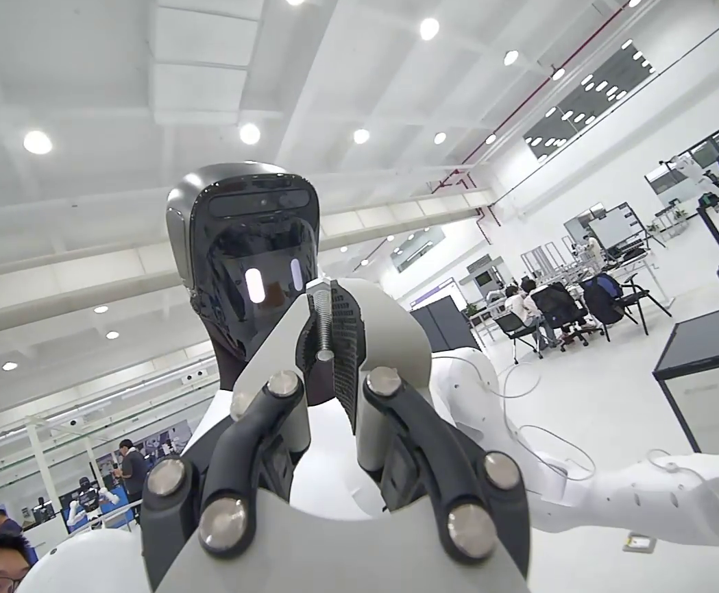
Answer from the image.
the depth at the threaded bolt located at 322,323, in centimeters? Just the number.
12.4

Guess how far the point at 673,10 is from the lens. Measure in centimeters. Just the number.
392.8

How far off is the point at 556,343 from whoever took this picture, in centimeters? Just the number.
386.5

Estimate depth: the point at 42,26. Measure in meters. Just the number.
2.174

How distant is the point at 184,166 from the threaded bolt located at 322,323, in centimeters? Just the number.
459.5

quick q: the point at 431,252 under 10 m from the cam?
yes

